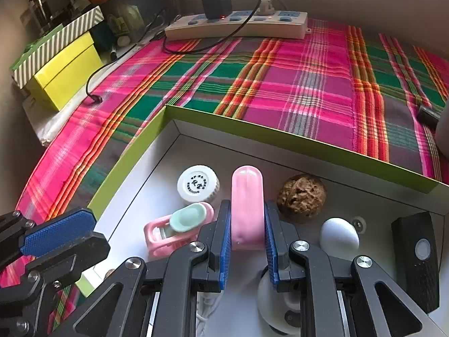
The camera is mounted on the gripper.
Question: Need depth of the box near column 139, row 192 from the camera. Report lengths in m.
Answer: 0.149 metres.

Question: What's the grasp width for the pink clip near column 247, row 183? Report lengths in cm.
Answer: 1.7 centimetres.

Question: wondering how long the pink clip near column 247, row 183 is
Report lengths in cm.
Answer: 4.8 centimetres.

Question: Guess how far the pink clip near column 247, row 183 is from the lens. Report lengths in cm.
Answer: 11.6 centimetres.

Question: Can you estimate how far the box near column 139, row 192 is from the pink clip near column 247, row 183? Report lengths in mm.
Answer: 93 millimetres.

